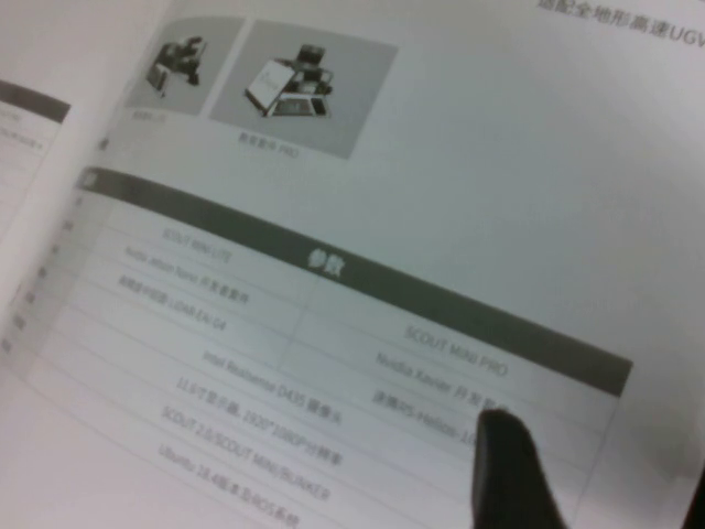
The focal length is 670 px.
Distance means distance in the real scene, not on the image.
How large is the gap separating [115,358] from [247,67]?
3.41 inches

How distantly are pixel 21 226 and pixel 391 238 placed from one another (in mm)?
130

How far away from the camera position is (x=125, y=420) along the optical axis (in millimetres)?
169

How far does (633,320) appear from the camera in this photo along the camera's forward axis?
143mm

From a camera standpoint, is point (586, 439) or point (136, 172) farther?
point (136, 172)

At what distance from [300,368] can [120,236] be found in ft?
0.219

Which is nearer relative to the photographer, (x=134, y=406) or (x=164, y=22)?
(x=134, y=406)

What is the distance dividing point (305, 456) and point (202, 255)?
58 millimetres

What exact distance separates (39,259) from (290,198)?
8.4 cm

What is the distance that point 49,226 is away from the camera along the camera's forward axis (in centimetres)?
20.5

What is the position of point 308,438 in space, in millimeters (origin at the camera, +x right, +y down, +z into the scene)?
(-10, 36, 152)

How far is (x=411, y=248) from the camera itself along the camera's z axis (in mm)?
157

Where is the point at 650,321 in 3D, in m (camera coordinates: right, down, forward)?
(0.063, 0.009, 0.142)

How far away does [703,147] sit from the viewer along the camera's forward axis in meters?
0.148

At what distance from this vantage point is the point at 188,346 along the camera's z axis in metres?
0.167

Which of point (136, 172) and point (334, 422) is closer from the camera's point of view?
point (334, 422)

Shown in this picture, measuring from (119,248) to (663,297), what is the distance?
0.446ft

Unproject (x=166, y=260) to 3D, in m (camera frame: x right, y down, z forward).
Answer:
(-0.048, -0.005, 0.176)

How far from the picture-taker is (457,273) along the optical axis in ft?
0.502

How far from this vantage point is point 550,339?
0.476ft

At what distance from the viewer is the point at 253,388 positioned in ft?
0.523
